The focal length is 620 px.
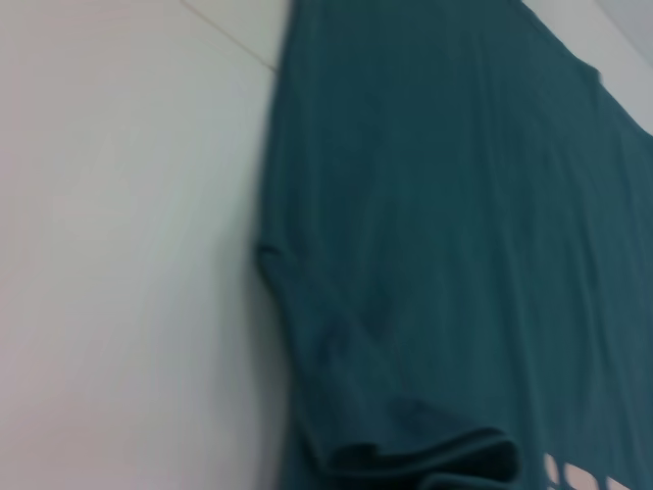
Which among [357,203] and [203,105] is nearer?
[203,105]

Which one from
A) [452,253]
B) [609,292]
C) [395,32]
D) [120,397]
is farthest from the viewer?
[609,292]

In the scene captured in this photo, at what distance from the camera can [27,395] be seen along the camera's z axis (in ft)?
0.522

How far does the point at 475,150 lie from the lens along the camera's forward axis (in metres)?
0.393

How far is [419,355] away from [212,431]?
0.354 ft

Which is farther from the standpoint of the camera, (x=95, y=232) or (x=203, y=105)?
(x=203, y=105)

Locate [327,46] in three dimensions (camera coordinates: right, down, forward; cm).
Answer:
(0.4, -10.5, 32.4)

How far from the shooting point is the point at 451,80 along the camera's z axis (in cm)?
41.3

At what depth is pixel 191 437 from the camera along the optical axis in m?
0.184

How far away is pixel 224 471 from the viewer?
0.187m

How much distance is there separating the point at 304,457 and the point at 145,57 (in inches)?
6.18

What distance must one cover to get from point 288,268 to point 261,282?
1.2 cm

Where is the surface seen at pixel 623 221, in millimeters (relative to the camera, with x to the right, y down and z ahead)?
(252, -23, 521)

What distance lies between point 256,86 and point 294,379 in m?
0.133

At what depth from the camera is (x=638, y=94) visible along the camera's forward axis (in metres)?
0.766

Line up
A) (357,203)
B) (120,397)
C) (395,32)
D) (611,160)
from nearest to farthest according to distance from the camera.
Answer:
1. (120,397)
2. (357,203)
3. (395,32)
4. (611,160)

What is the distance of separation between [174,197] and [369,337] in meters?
0.093

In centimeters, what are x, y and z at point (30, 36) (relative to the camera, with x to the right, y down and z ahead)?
(-9.5, -7.0, 20.6)

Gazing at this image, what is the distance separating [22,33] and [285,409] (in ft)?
0.496

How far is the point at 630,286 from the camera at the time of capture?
0.467 m

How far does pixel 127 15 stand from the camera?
0.787 feet

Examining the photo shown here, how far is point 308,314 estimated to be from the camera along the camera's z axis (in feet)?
0.745
